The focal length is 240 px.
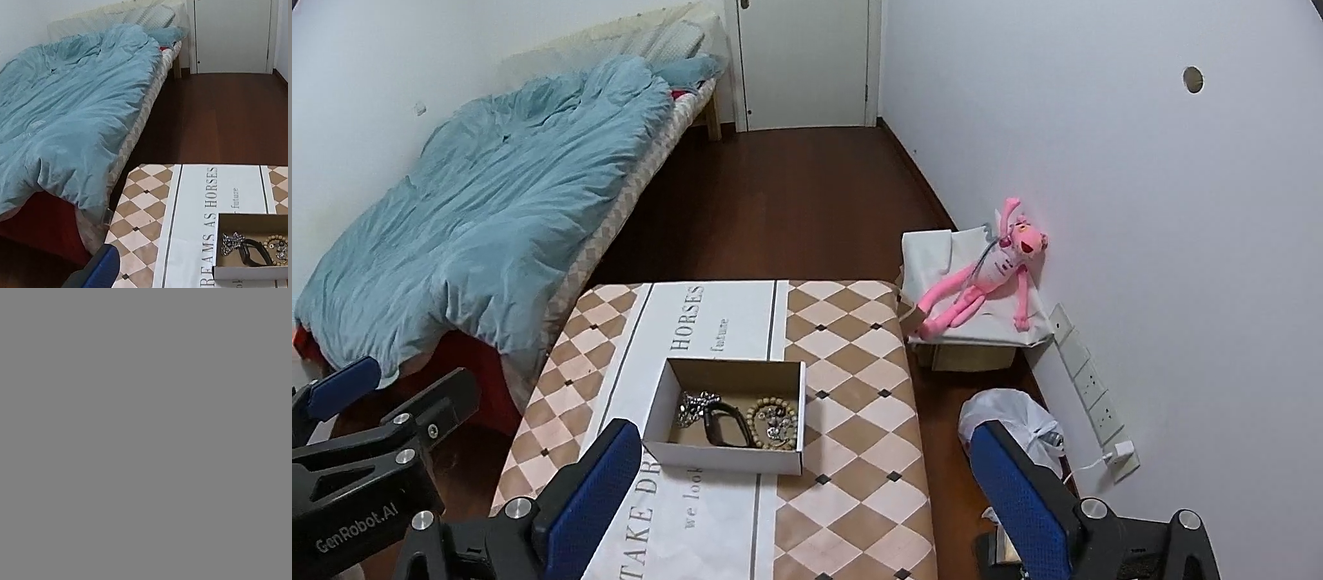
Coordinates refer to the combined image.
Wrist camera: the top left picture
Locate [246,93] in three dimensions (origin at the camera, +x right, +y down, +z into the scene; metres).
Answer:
(0.922, -0.496, 2.002)

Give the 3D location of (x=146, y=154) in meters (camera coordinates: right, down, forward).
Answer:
(0.016, 0.069, 1.497)

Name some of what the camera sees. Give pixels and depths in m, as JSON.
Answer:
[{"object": "tablecloth", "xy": [184, 286], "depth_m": 0.390}, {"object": "cardboard box", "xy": [256, 272], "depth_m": 0.334}]

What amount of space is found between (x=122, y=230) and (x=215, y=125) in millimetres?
1274

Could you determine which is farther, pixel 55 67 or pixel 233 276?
pixel 55 67

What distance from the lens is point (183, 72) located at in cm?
258.5

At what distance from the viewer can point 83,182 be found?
58.1cm

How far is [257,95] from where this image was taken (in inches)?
76.46

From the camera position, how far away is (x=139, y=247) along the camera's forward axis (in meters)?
0.487

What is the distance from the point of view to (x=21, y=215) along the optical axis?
0.725m

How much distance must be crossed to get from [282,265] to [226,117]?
1.460 m

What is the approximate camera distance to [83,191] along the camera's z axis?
0.577 metres

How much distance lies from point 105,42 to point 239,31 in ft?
4.482

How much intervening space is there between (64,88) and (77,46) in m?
0.925

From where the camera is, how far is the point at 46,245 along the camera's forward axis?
0.768 meters

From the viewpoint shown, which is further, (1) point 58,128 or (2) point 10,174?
(1) point 58,128

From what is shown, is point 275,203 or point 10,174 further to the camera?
point 10,174

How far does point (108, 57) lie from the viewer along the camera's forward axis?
149.1cm
